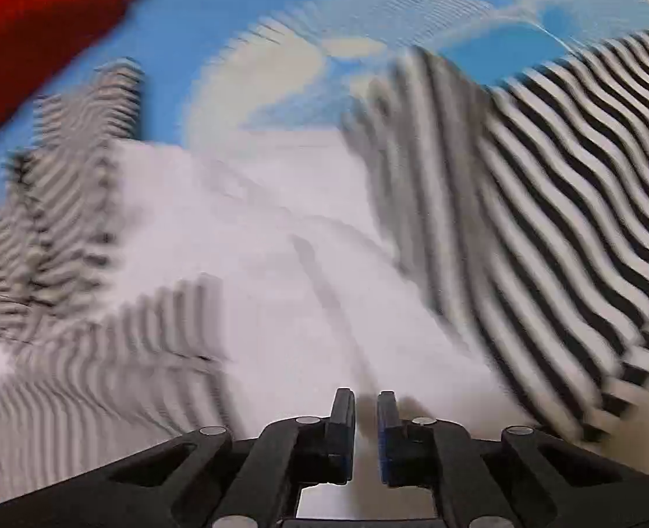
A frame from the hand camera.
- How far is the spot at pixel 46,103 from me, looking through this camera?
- 14.6 inches
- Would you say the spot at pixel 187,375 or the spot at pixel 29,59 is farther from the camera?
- The spot at pixel 29,59
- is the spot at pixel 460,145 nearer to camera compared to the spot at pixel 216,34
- Yes
